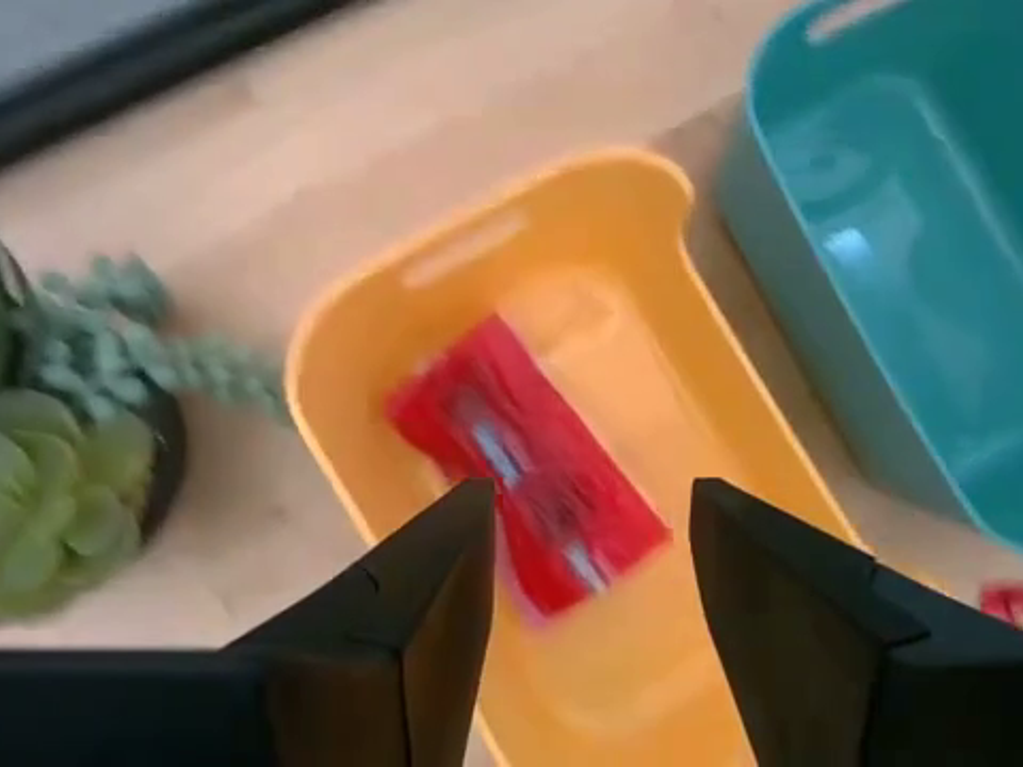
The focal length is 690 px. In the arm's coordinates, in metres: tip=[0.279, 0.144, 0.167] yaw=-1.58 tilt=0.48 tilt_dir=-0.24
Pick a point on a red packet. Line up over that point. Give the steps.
Red packet: at (527, 463)
Going straight down, the gripper lands at: (525, 489)
Error right in the image ~ 0.001 m
Error up in the image ~ 0.010 m
Image right, in the arm's axes = (cos(yaw), sin(yaw)) = (cos(-1.58), sin(-1.58)) = (-0.009, -1.000)
Image up, in the arm's axes = (-sin(yaw), cos(yaw)) = (1.000, -0.009)
Move = error right * image right + error up * image up = 0.001 * (-0.009, -1.000) + 0.010 * (1.000, -0.009) = (0.010, -0.001) m
New position = tip + move = (0.279, 0.144) + (0.010, -0.001) = (0.289, 0.143) m
Length of the move = sqrt(0.010**2 + (-0.001)**2) = 0.010 m
Lined up before moving (within 0.02 m)? 0.010 < 0.02, so yes
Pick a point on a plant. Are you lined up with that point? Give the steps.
Plant: at (5, 405)
Going straight down, the gripper lands at: (525, 489)
Error right in the image ~ -0.156 m
Error up in the image ~ 0.027 m
Image right, in the arm's axes = (cos(yaw), sin(yaw)) = (cos(-1.58), sin(-1.58)) = (-0.009, -1.000)
Image up, in the arm's axes = (-sin(yaw), cos(yaw)) = (1.000, -0.009)
Move = error right * image right + error up * image up = -0.156 * (-0.009, -1.000) + 0.027 * (1.000, -0.009) = (0.028, 0.156) m
New position = tip + move = (0.279, 0.144) + (0.028, 0.156) = (0.307, 0.300) m
Length of the move = sqrt(0.028**2 + 0.156**2) = 0.158 m
Lined up (within 0.02 m)? 0.158 >= 0.02, so no
